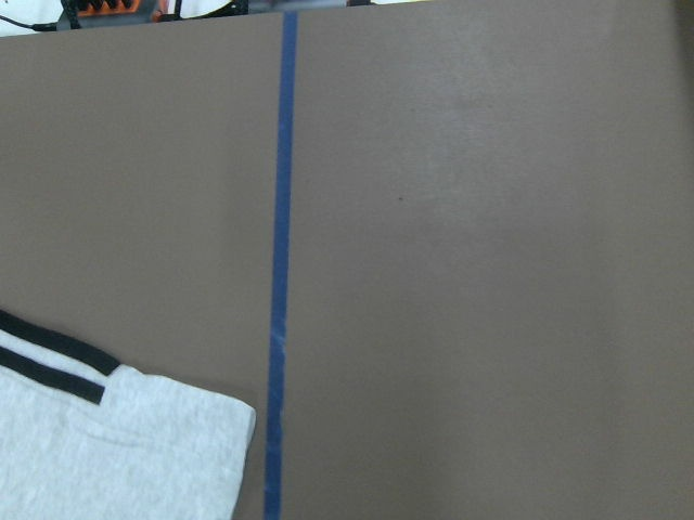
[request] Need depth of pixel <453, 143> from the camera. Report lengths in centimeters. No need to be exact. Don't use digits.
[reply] Thirty-two centimetres.
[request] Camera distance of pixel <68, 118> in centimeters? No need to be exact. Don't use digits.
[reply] Thirty-six centimetres.
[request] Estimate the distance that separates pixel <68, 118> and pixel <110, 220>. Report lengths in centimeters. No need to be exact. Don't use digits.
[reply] Nine centimetres.
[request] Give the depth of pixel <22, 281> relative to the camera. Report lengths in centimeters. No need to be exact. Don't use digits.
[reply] Thirty-four centimetres.
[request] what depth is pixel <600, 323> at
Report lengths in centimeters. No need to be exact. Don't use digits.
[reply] Twenty-nine centimetres.
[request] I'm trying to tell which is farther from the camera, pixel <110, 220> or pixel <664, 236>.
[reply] Pixel <110, 220>.
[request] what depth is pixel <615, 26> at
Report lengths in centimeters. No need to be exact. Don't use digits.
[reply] Thirty-two centimetres.
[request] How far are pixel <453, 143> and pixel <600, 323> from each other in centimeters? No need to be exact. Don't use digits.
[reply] Fourteen centimetres.
